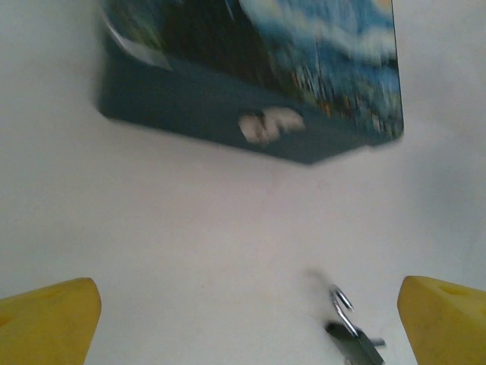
How far left or right should I steer the arm to line up with the padlock in centimeters?
7.7 right
I need to center on the box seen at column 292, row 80. Shift left or right?
right
Work out whether, in its camera frame, the gripper shifts up or down to point straight at the padlock.
down
